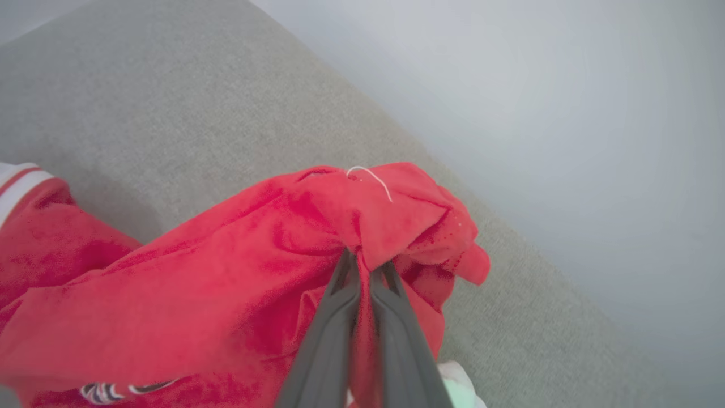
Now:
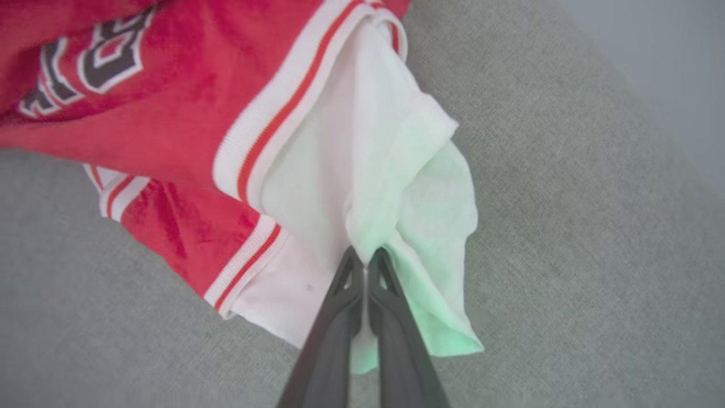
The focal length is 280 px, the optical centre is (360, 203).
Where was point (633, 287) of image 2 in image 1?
out of view
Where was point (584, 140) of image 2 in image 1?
[596, 392]
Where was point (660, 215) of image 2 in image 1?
out of view
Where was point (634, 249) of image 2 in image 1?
out of view
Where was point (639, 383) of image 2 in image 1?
out of view
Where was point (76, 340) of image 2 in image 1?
out of view
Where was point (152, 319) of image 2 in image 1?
out of view
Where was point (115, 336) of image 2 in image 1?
out of view
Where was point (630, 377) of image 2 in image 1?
out of view
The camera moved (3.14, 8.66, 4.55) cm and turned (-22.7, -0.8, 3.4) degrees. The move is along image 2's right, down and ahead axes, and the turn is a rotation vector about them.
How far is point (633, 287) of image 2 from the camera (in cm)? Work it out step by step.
In image 1: out of view, so can't triangulate
Estimated depth: about 18.5 cm
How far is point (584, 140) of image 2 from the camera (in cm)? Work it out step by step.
In image 1: (596, 392)
Lens distortion: too large to triangulate
Estimated depth: about 18.5 cm
